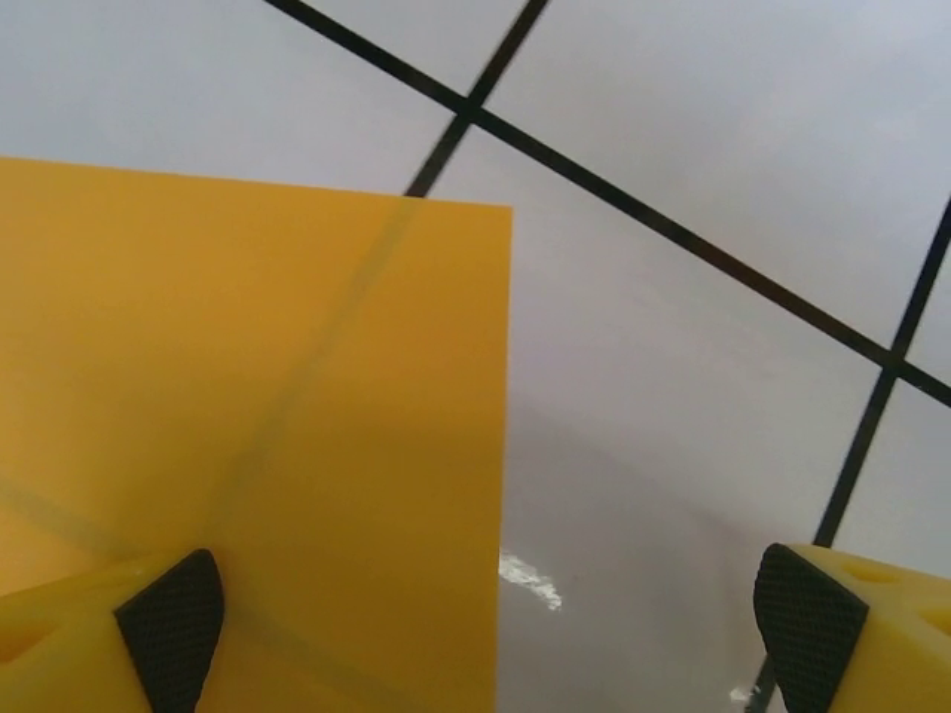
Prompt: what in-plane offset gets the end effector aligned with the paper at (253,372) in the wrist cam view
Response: left: 4.1 centimeters, then up: 2.6 centimeters

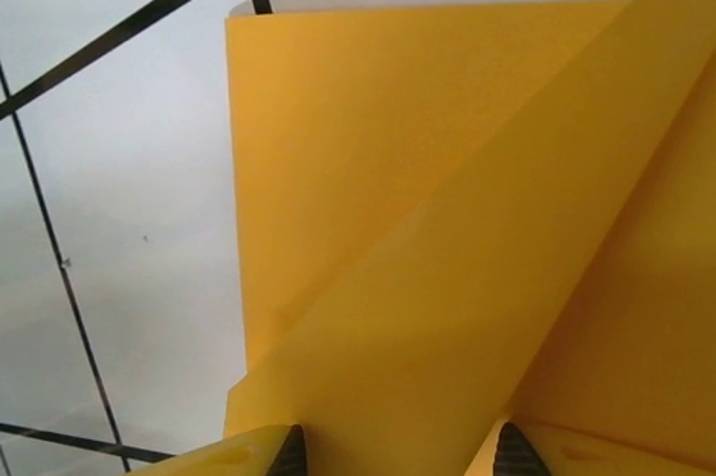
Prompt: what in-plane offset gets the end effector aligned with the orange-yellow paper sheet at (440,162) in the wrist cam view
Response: right: 0.5 centimeters, then up: 4.2 centimeters

